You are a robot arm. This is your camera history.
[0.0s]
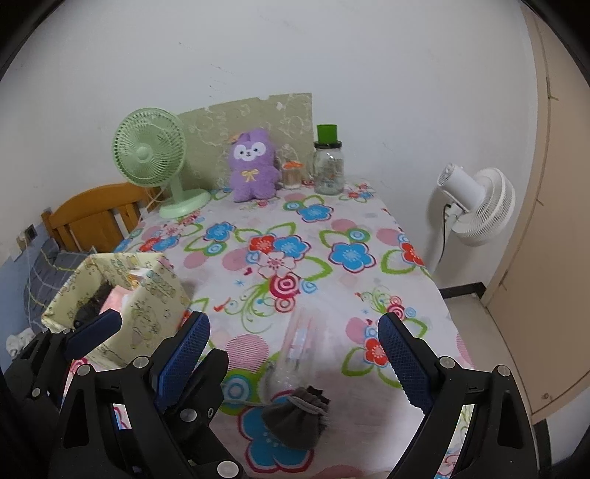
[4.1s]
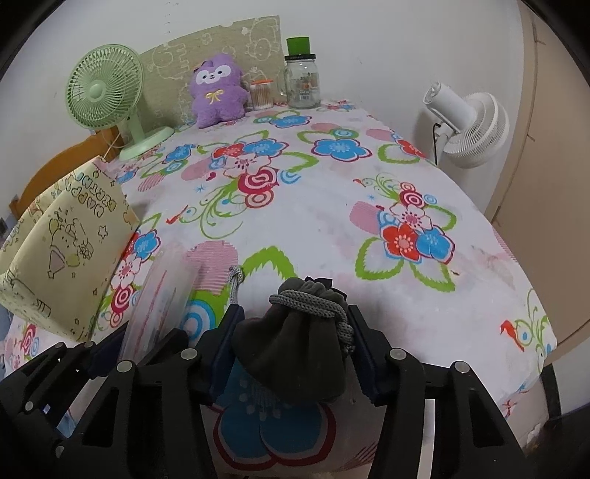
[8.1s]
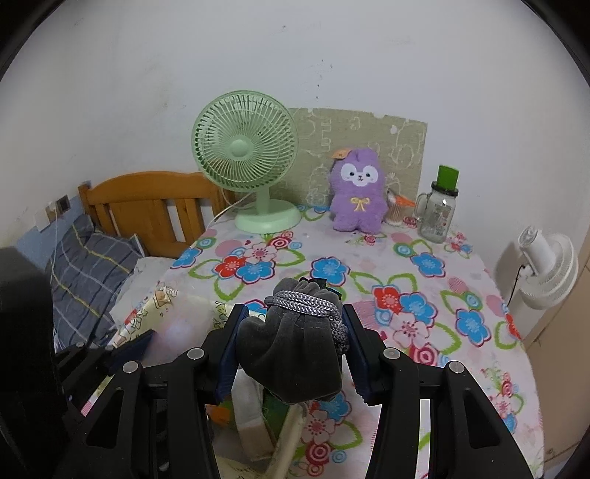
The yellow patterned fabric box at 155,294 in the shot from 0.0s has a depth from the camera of 23.5 cm.
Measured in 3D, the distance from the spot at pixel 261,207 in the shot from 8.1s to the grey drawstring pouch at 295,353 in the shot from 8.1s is 50.4 cm.
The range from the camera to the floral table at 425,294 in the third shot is 35.0 cm.
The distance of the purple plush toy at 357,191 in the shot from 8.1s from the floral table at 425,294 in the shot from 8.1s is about 27.2 cm.
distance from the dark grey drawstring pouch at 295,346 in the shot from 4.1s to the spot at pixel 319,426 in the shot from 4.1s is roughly 5.2 cm
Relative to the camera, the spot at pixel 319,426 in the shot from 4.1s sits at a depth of 8.9 cm.
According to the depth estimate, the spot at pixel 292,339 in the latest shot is 9.0 cm from the camera.
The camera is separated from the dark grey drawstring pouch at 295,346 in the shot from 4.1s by 8.5 cm.
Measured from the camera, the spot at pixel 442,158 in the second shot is 56.4 cm away.
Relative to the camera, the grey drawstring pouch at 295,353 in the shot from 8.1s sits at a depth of 8.7 cm.
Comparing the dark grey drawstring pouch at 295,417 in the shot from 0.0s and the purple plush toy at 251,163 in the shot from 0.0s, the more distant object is the purple plush toy.
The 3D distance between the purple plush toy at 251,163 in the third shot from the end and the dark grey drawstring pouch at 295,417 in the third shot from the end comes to 56.5 cm.
